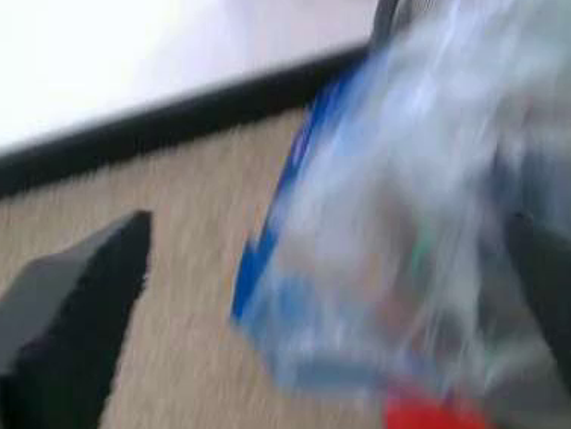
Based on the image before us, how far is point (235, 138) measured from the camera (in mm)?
564

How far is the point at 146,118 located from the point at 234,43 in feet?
0.388

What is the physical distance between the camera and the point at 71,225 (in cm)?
52.4

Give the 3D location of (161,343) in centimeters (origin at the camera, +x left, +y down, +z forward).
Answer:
(11.4, 8.9, 45.0)

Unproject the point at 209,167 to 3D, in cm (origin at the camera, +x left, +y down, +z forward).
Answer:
(8.4, -3.9, 54.7)

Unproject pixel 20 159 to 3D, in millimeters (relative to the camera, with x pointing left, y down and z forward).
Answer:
(293, -45, 542)

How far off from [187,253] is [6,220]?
0.691ft

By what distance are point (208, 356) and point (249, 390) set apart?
45 mm

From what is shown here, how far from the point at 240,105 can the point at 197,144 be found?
0.059 metres

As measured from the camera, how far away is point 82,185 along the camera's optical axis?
0.549 m

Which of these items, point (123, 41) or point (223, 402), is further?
point (123, 41)

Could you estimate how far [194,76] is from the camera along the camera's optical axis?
0.547 m

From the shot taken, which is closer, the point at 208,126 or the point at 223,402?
the point at 223,402

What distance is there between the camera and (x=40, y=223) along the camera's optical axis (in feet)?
1.735

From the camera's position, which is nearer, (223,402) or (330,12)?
(223,402)

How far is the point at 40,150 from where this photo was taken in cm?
54.4

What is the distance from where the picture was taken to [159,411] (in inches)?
16.53

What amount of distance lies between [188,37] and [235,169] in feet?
0.375

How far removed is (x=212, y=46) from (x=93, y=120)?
5.77 inches

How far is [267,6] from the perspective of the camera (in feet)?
1.701

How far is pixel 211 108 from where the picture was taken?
56.3 centimetres
